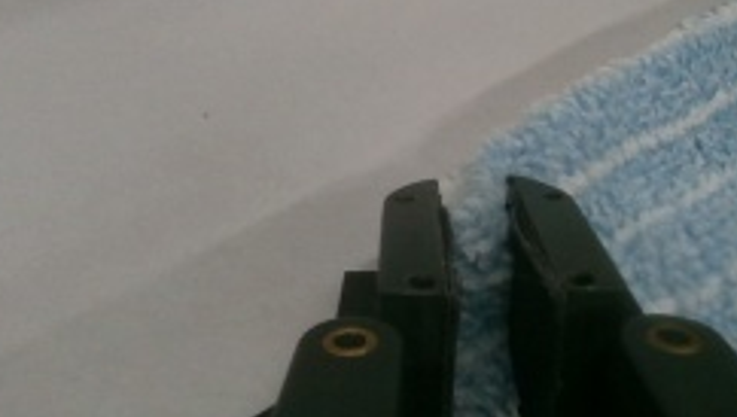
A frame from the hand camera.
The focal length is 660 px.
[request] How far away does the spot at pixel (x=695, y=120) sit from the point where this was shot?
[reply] 10.7 cm.
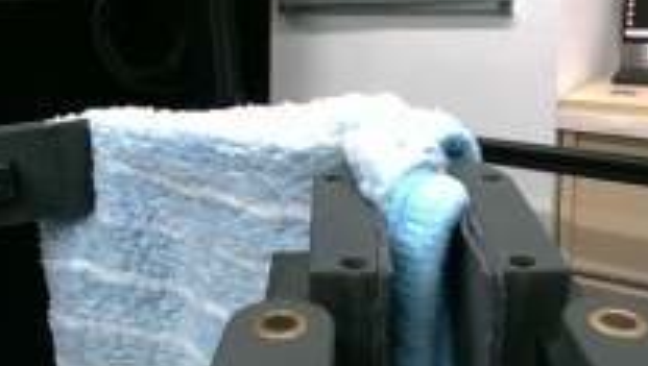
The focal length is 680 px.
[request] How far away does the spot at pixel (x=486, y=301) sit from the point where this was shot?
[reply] 7.9 cm.
